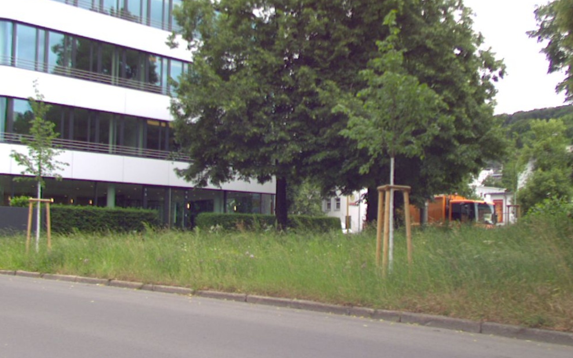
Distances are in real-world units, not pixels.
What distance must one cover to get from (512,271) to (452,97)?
43.5 ft

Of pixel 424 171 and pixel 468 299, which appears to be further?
pixel 424 171

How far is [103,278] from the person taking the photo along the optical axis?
12495 millimetres

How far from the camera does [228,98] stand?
2118cm

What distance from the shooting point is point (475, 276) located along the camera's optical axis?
794cm

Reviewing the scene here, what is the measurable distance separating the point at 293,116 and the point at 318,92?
1.68 meters

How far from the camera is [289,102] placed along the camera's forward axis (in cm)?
2091

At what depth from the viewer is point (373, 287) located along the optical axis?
878 cm

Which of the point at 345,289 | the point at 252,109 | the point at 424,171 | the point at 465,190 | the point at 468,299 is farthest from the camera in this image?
the point at 465,190

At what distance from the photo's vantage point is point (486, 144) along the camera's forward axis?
21653 mm

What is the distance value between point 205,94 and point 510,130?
477 inches

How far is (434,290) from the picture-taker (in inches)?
332

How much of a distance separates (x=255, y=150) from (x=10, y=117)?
44.1 feet

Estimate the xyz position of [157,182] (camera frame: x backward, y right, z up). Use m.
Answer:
(-31.59, -7.11, -0.22)

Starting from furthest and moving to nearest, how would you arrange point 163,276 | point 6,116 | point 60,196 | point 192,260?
point 60,196 > point 6,116 > point 192,260 > point 163,276

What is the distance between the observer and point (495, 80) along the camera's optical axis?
24.1 m

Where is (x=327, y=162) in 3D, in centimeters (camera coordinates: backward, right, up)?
(-2070, 145, 56)

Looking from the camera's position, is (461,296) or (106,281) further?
(106,281)

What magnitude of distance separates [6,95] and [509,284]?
83.3 feet

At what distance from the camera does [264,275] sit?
34.0ft

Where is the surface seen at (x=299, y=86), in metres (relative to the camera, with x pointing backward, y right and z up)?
(-21.26, 0.48, 3.27)

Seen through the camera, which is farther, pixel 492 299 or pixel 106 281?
pixel 106 281

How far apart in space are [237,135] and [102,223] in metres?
9.72
